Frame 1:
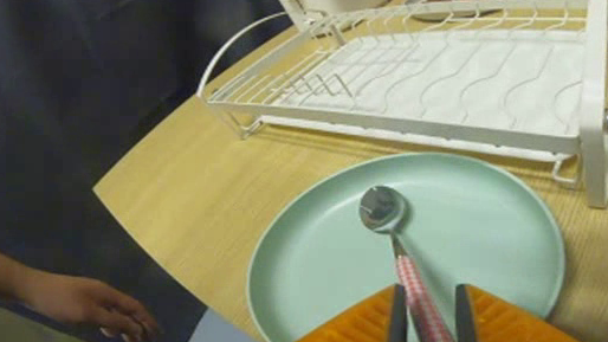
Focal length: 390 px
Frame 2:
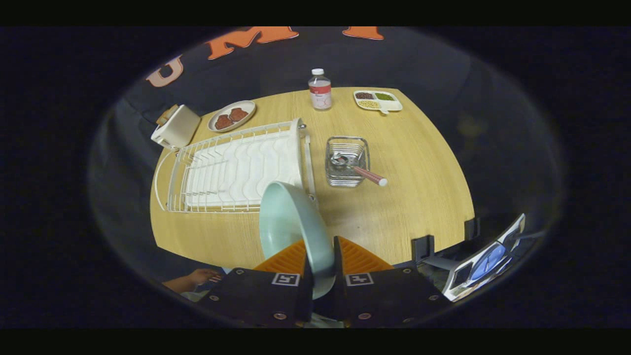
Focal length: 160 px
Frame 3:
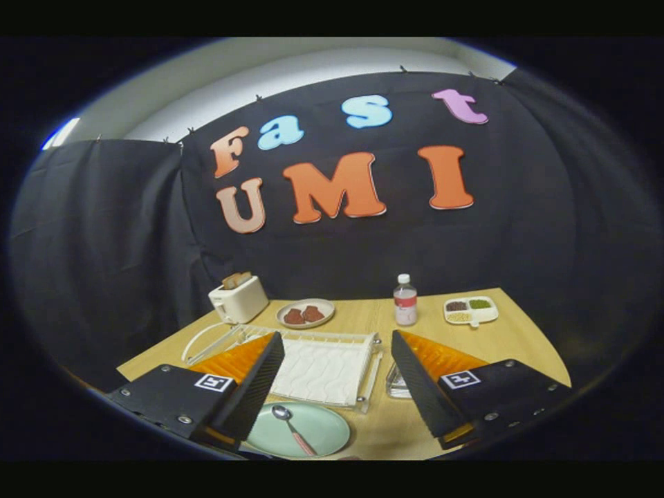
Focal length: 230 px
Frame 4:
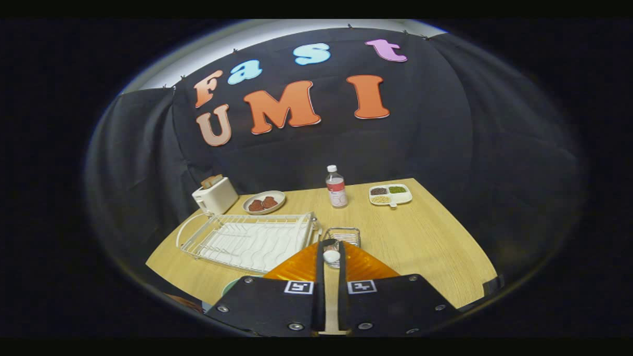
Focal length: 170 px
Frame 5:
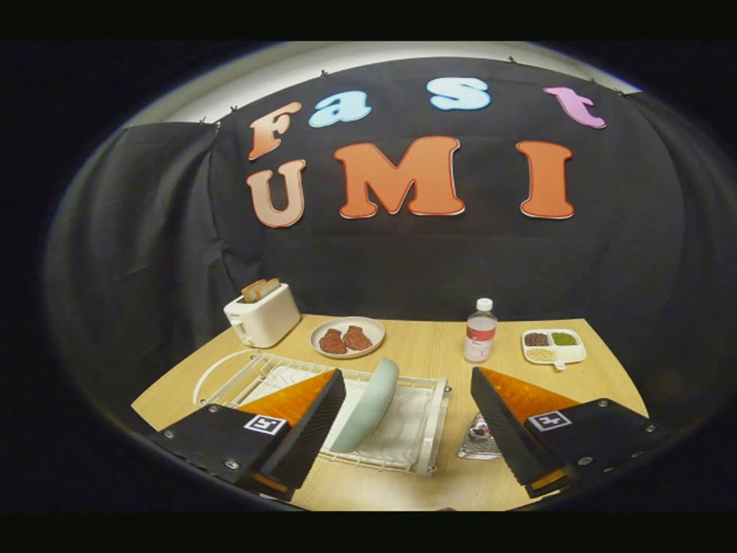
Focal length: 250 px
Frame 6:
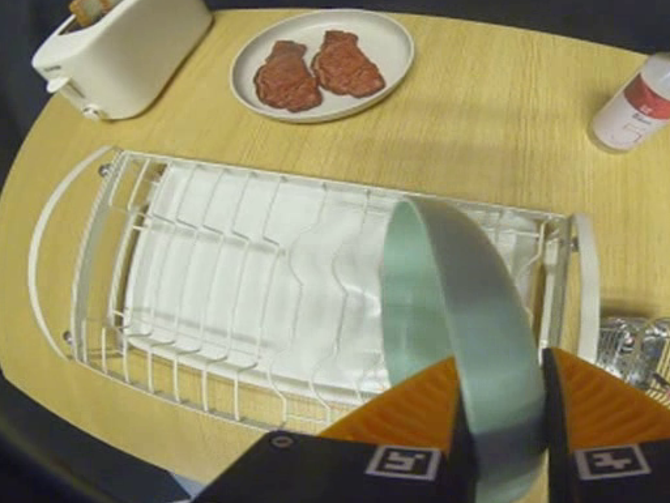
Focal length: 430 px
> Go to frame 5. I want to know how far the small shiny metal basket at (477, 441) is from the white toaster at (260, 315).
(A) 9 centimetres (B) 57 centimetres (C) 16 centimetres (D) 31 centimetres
B
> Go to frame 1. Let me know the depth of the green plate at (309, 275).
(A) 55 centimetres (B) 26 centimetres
B
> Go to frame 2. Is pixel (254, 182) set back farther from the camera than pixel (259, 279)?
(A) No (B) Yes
B
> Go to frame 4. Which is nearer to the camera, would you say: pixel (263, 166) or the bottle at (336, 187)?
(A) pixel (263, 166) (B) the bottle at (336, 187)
B
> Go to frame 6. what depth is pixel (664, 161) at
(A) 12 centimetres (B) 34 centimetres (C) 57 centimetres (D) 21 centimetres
B
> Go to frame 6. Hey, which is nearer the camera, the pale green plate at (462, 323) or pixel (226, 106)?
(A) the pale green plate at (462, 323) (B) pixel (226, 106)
A
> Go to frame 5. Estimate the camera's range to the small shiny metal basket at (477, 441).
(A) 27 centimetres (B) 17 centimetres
A
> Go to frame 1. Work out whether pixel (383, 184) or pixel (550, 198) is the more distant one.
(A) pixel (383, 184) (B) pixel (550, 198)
A
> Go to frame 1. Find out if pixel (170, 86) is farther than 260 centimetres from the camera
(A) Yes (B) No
B
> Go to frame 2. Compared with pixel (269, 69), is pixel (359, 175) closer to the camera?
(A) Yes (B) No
A
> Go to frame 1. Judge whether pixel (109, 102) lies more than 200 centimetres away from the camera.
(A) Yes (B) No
B
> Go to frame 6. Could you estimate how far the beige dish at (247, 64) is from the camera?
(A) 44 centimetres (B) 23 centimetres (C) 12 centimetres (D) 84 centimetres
A
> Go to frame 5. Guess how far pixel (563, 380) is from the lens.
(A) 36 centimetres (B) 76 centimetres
A
